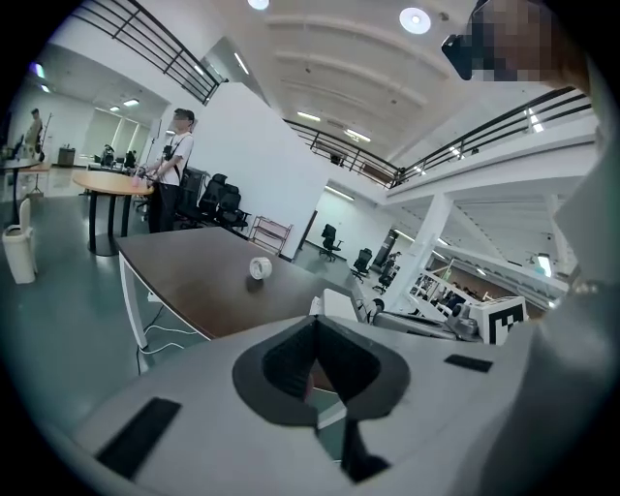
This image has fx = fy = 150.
Along the camera's viewing axis, the spot at pixel (x=387, y=176) is 4.22 meters out.
Along the camera's viewing axis, the spot at pixel (x=232, y=147) is 2.71 meters out.
Along the camera's viewing axis, the spot at pixel (x=187, y=239) is 0.67 meters out.
Along the camera's viewing axis, the spot at pixel (x=367, y=232) is 5.57 meters out.
Along the camera's viewing axis, the spot at pixel (x=417, y=264) is 1.95 meters out.
